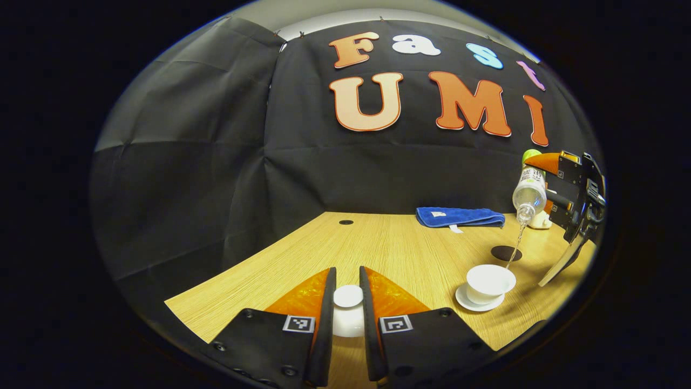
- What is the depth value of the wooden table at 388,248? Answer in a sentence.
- Looking through the camera, the wooden table at 388,248 is about 43.5cm away.
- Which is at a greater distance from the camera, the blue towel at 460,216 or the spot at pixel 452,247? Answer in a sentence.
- Comparing the blue towel at 460,216 with the spot at pixel 452,247, the object at greater depth is the blue towel at 460,216.
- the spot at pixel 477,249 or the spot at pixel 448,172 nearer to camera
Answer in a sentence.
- Depth-wise, of the spot at pixel 477,249 and the spot at pixel 448,172, the nearer is the spot at pixel 477,249.
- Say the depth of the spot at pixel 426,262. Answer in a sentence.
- The estimated depth of the spot at pixel 426,262 from the camera is 34.4cm.
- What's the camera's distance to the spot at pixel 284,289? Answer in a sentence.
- From the look of it, the spot at pixel 284,289 is 24.5cm from the camera.
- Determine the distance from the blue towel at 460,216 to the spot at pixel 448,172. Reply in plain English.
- Straight-line distance, the blue towel at 460,216 to the spot at pixel 448,172: 21.1cm.
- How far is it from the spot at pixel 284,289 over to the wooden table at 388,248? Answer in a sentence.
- The spot at pixel 284,289 and the wooden table at 388,248 are 29.2cm apart.
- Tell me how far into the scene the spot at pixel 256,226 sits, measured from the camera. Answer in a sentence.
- The spot at pixel 256,226 has a depth from the camera of 64.5cm.
